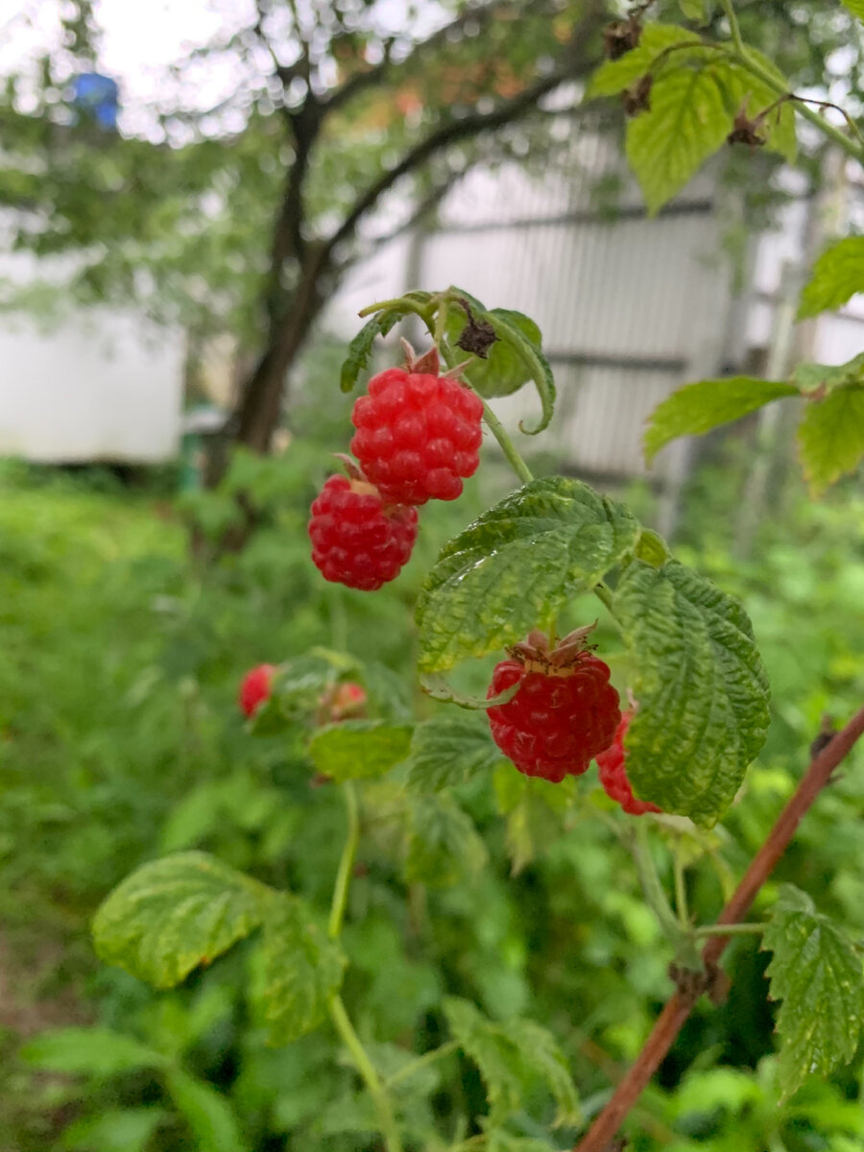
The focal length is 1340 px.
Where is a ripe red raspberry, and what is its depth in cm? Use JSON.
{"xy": [417, 432], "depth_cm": 19.4}
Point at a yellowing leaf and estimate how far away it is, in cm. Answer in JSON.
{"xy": [177, 917], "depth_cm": 27.5}
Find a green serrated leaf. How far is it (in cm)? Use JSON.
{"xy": [690, 689], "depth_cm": 16.6}
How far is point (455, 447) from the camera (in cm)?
19.7
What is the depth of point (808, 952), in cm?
21.9
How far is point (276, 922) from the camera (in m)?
0.28
